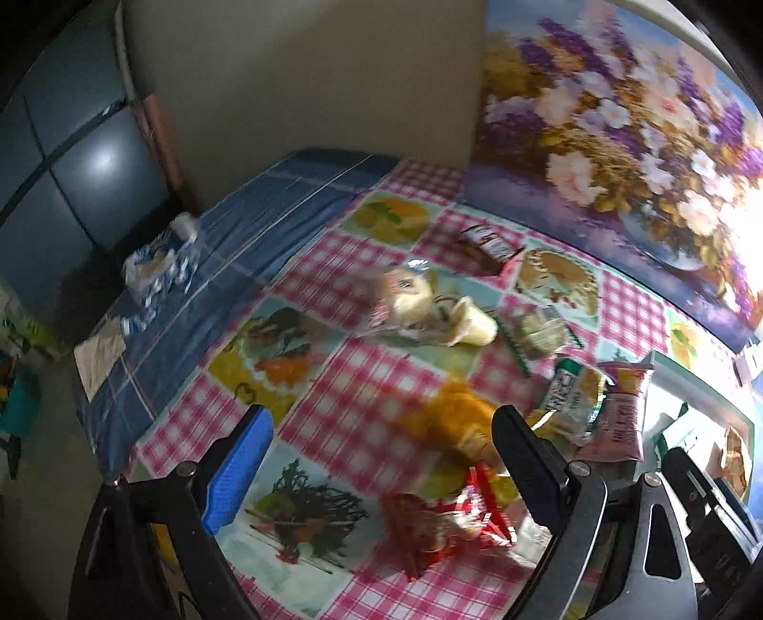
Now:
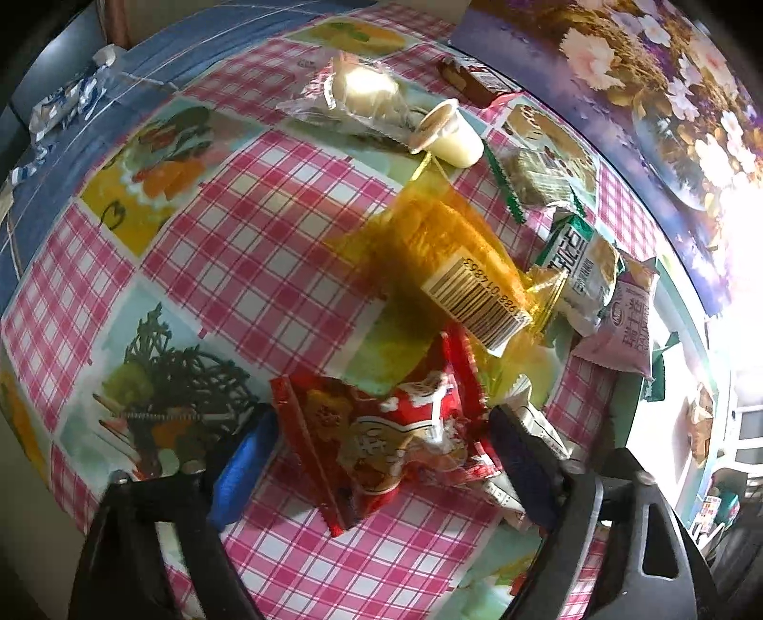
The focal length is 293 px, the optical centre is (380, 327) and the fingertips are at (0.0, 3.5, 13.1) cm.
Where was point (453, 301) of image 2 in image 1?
[475, 451]
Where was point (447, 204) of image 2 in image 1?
[468, 391]
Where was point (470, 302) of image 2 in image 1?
[484, 451]
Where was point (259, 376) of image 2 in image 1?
[366, 499]
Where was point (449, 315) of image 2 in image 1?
[474, 458]
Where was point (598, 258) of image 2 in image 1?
[585, 388]
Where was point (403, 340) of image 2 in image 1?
[452, 471]
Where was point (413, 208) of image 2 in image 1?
[447, 401]
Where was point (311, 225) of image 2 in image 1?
[390, 409]
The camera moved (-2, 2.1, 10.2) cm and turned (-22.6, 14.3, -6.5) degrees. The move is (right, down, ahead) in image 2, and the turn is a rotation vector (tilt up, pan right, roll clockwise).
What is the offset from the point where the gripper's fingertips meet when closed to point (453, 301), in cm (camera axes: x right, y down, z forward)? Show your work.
In image 1: (475, 451)
Lens distortion: too large to triangulate
Depth ~ 11.5 cm
Right of the camera = (x - centre x) * depth / focal length = (453 - 380) * 11.5 / 293 = 2.9 cm
Down from the camera = (y - centre y) * depth / focal length = (301 - 327) * 11.5 / 293 = -1.0 cm
From the fingertips = (right, down, depth) - fingertips = (2.9, -1.0, 11.5) - (0.0, 3.5, 13.1) = (2.9, -4.5, -1.6) cm
Between the fingers? no
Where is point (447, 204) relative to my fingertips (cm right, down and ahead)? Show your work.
In image 1: (468, 391)
Lens distortion: too large to triangulate
Depth ~ 11.3 cm
Right of the camera ~ 2.8 cm
Down from the camera ~ -5.2 cm
From the fingertips = (right, down, depth) - fingertips = (2.8, -5.2, 11.3) - (0.0, 3.5, 13.1) = (2.8, -8.7, -1.8) cm
Between the fingers? no
